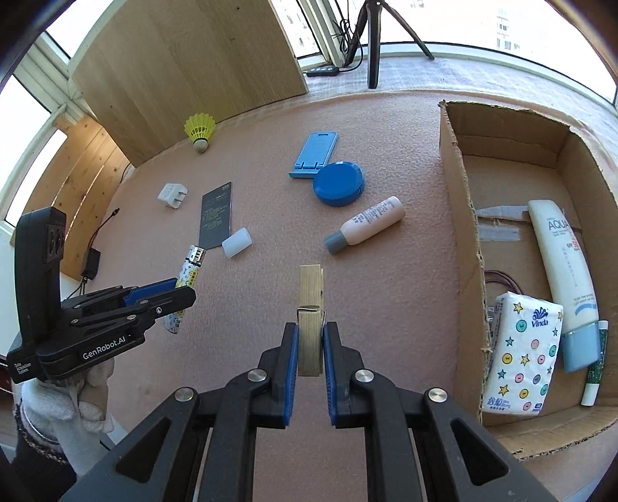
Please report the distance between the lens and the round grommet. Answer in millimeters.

I can't spot any round grommet.

Find a wooden clothespin and give the pixel.

311,301

How far back from the lens is the spot at 512,306 in millimeters?

That's 102mm.

